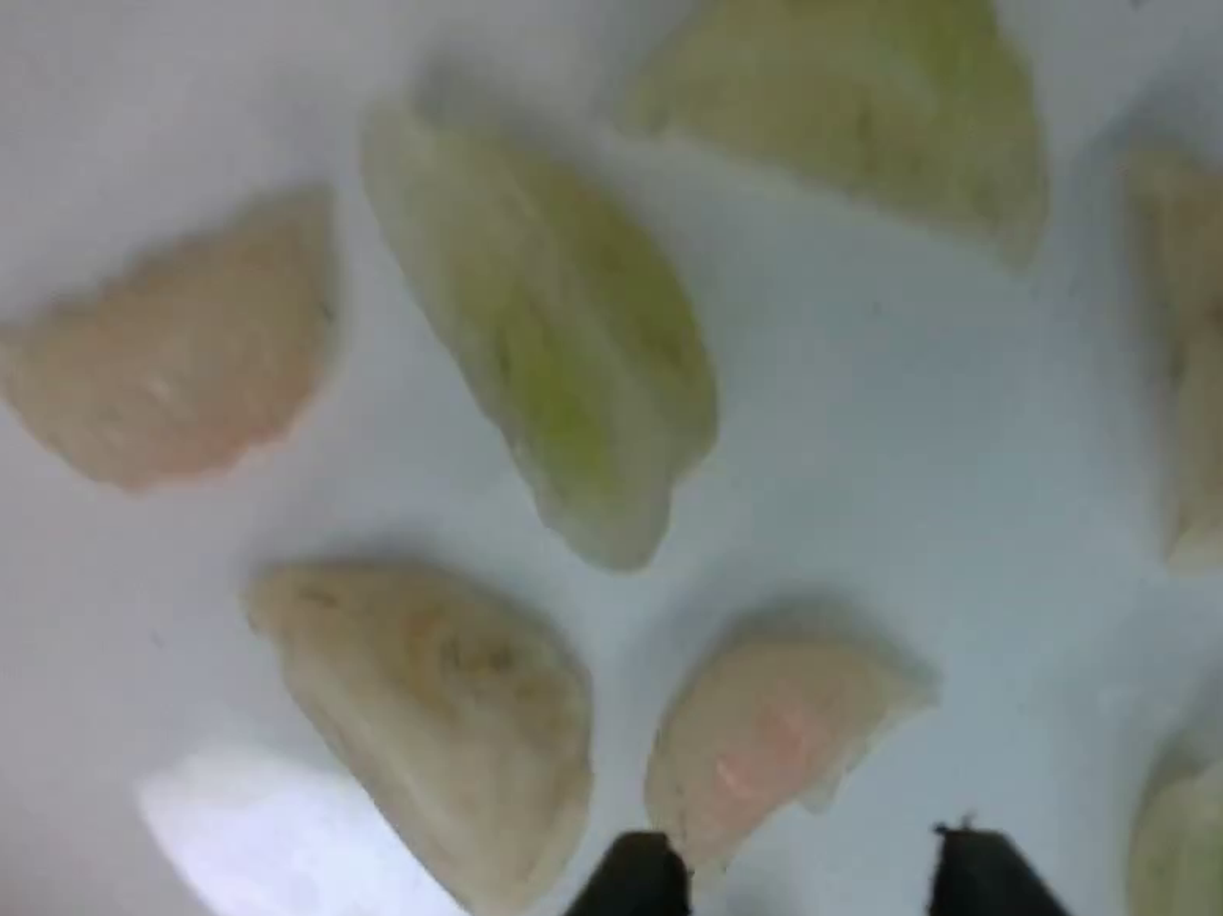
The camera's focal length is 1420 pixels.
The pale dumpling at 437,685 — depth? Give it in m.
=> 0.187 meters.
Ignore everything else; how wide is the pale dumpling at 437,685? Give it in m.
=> 0.031 meters.
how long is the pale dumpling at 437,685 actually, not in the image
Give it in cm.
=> 5.0 centimeters.
